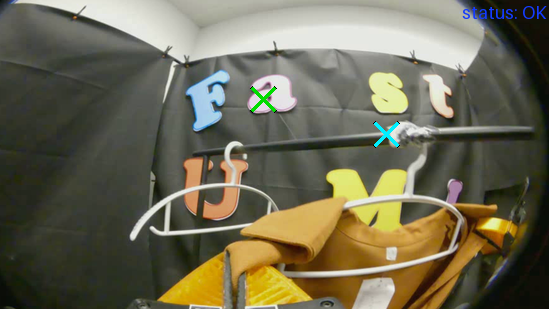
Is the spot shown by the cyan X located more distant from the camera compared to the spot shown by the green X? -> No
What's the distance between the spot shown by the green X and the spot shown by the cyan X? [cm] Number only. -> 73.3
